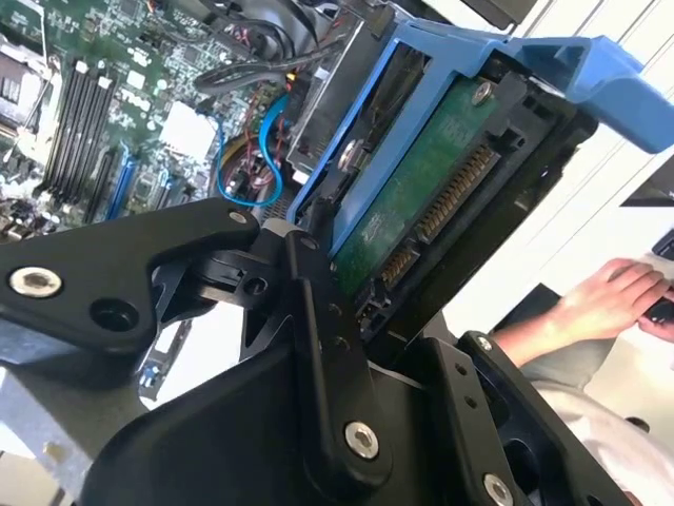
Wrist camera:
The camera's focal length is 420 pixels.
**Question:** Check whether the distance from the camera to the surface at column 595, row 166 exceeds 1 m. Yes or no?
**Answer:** no

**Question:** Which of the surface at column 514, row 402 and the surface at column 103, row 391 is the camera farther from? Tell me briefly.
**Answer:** The surface at column 514, row 402 is farther.

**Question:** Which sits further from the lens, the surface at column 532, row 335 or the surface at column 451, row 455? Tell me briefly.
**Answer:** The surface at column 532, row 335, by depth.

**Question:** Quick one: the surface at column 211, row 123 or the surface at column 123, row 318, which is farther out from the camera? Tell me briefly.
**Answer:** I'd go with the surface at column 211, row 123.

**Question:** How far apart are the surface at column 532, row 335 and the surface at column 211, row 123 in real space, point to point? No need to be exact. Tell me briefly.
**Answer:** Close to 0.59 m.

